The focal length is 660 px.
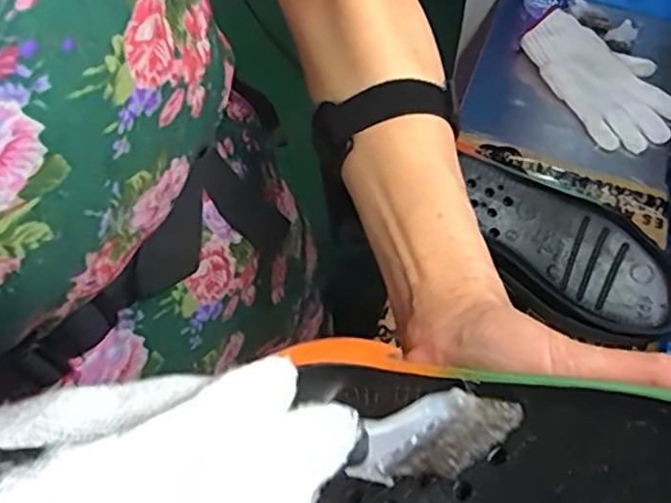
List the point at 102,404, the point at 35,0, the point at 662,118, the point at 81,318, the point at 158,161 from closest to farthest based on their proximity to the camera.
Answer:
the point at 35,0
the point at 102,404
the point at 158,161
the point at 81,318
the point at 662,118

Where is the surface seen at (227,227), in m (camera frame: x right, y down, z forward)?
(-0.064, -0.016, 0.398)

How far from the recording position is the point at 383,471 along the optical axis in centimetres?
23.8

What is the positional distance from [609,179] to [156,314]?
51.3 centimetres

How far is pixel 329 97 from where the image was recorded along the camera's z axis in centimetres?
34.9

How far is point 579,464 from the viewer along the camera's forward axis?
21.8cm

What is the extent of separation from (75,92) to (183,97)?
66 mm

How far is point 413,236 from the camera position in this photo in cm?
30.0

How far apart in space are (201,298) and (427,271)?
0.500 feet

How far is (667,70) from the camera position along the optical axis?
0.758m

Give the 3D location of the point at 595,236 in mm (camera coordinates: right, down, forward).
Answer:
(242, -16, 596)

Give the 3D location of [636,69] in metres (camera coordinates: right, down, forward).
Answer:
(0.358, -0.217, 0.735)

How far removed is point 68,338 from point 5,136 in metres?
0.155

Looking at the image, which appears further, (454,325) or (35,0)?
(454,325)

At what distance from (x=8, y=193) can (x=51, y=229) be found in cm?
2.6

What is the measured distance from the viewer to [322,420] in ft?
0.674

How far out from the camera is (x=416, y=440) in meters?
0.233

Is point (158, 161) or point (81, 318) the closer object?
point (158, 161)

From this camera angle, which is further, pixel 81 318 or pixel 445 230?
pixel 81 318

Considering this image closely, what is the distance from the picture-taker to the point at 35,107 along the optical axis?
0.190m

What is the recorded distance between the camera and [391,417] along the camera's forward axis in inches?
8.95

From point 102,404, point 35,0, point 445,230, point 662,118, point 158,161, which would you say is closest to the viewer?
point 35,0

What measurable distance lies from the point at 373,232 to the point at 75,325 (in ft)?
0.486
